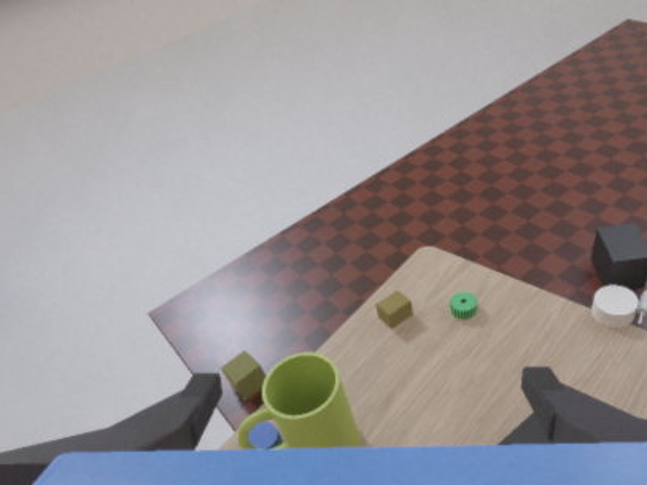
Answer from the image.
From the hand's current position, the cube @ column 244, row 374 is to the left.
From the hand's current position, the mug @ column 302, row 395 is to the left.
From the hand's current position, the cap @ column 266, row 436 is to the left.
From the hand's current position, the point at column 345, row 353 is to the left.
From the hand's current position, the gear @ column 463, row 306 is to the right.
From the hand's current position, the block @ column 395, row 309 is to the right.
